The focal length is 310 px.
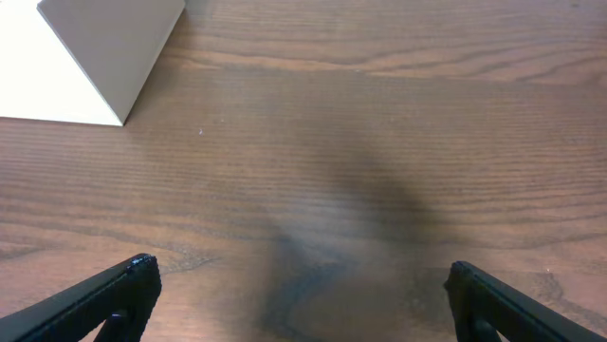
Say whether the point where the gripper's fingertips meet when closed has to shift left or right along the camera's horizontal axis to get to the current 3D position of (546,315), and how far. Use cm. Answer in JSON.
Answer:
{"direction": "right", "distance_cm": 5.0}

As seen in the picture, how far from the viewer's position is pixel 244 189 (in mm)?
224

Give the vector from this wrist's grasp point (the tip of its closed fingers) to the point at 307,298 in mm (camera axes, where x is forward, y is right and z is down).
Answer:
(90, 5, 43)

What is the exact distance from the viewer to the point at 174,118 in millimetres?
259

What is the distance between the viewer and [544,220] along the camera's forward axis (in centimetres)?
21.5

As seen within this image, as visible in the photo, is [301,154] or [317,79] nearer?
[301,154]

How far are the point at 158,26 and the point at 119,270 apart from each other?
28.2 cm

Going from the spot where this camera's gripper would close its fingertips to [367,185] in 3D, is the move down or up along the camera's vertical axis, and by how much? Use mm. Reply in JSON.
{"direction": "up", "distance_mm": 23}

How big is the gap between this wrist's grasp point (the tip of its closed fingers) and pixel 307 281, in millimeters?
102

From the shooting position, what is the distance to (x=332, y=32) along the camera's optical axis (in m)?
0.33

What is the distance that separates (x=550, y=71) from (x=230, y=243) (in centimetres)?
34.1

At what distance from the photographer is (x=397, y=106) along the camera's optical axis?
0.27 meters

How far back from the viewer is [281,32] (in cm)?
32.6

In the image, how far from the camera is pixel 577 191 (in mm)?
228

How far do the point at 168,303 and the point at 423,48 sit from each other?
0.32 metres

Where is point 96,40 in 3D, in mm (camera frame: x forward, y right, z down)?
(213, -143, -90)

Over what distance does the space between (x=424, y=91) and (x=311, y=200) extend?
15.4 centimetres

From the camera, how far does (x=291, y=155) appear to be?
24.1cm

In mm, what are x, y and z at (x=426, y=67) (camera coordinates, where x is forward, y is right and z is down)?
(300, 123, -99)

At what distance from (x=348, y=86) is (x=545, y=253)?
19.5 centimetres

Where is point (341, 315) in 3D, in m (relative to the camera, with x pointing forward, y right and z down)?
(0.180, 0.024, 0.086)

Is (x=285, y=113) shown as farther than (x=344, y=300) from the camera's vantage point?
Yes

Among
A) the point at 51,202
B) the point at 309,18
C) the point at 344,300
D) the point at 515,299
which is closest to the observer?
the point at 515,299

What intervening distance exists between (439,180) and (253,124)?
153 mm

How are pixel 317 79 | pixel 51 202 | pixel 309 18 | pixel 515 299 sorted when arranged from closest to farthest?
1. pixel 515 299
2. pixel 51 202
3. pixel 317 79
4. pixel 309 18

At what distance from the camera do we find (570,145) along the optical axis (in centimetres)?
25.1

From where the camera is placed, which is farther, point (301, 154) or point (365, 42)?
point (365, 42)
